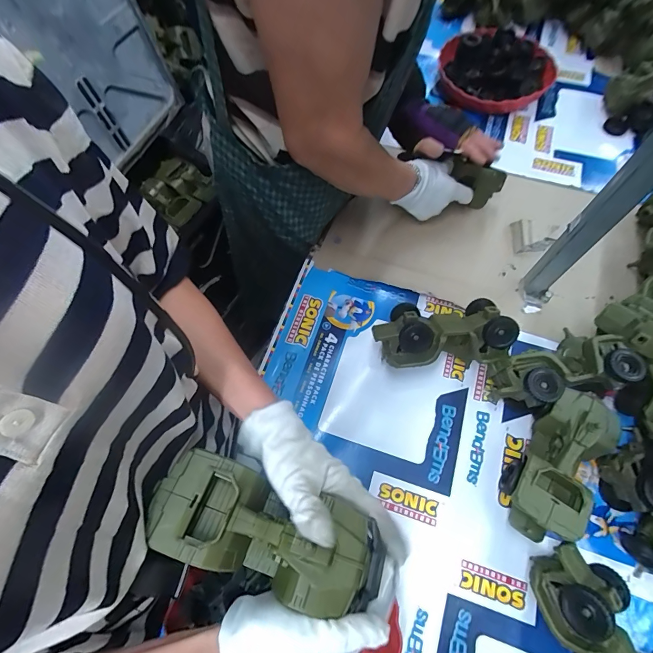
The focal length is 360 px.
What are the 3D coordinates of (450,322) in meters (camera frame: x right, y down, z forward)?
(0.173, -0.006, 0.503)

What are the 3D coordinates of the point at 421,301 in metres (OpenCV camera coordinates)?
(0.156, -0.040, 0.588)

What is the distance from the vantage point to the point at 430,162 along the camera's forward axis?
0.591 metres

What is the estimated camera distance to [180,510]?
28.6 centimetres

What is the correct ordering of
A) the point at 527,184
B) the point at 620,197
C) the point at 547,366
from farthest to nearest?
the point at 527,184, the point at 547,366, the point at 620,197

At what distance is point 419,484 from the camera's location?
18.91 inches

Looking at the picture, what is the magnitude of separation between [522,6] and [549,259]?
2.380 ft

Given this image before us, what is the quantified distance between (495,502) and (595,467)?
0.144 meters

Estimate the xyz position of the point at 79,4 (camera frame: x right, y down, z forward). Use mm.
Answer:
(-393, -511, 571)

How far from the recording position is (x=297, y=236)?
1.939ft

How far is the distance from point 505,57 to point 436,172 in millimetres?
415

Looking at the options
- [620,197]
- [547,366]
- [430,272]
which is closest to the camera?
[620,197]

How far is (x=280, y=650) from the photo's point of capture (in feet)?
0.840

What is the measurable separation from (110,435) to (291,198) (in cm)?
41.4

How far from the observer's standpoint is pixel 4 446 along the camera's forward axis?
158 millimetres

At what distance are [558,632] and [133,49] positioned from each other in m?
1.078

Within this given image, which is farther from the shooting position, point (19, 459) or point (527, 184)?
point (527, 184)

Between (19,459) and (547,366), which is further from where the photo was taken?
(547,366)

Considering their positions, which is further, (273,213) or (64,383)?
(273,213)

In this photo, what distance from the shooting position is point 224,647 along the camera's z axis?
265 mm

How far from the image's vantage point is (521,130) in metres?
0.747

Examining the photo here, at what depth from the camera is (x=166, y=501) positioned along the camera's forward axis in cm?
28.7

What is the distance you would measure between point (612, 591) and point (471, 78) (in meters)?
0.934
